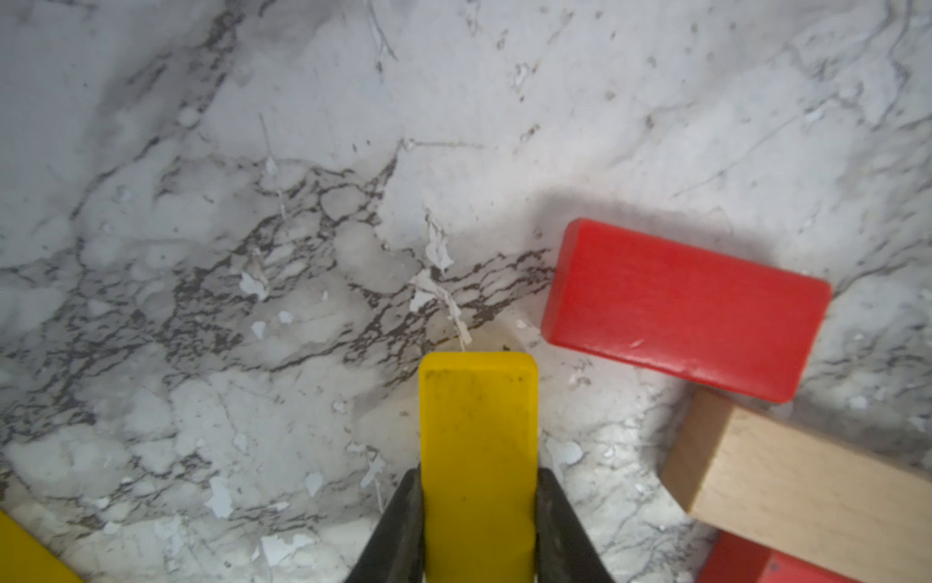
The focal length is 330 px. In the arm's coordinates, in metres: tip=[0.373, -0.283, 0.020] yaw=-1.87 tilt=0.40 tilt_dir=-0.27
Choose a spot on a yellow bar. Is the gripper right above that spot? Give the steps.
Yellow bar: at (479, 428)
Going straight down, the gripper lands at: (470, 481)
Error right in the picture ≈ 0.002 m
Error up in the picture ≈ 0.021 m
Picture right, in the arm's axes = (cos(yaw), sin(yaw)) = (cos(-1.87), sin(-1.87)) = (-0.295, -0.956)
Picture up, in the arm's axes = (-sin(yaw), cos(yaw)) = (0.956, -0.295)
Move = error right × picture right + error up × picture up = 0.002 × (-0.295, -0.956) + 0.021 × (0.956, -0.295) = (0.019, -0.008) m
Goal = tip + move = (0.373, -0.283) + (0.019, -0.008) = (0.392, -0.291) m
Length of the move = √(0.019² + (-0.008)²) = 0.021 m
Lined up (within 0.02 m)? 0.021 ≥ 0.02, so no
